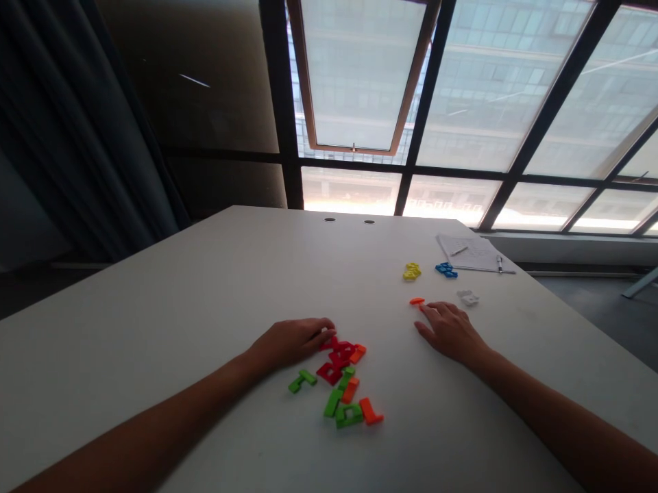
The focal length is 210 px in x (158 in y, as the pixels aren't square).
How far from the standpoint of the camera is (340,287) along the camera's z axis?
24.54 inches

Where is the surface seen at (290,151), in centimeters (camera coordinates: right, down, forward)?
(-24.2, -84.8, 151.0)

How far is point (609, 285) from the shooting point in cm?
149.1

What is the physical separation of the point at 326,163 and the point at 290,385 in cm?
155.4

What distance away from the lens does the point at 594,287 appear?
1.510 meters

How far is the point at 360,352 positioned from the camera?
1.253 feet

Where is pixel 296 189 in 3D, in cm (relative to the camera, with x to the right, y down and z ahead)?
(-22.3, -55.7, 164.7)

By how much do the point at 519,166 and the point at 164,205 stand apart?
2.596m

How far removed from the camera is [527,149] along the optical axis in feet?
4.163

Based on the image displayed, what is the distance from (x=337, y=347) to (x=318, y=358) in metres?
0.037

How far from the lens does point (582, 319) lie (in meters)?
0.406

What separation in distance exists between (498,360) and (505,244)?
5.584 ft

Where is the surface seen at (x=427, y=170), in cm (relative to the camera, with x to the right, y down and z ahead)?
(69.0, -71.6, 140.6)

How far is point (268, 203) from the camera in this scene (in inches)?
69.33

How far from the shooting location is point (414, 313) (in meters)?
0.459

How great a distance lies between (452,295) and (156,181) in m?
1.910

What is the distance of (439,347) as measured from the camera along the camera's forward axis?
14.48 inches
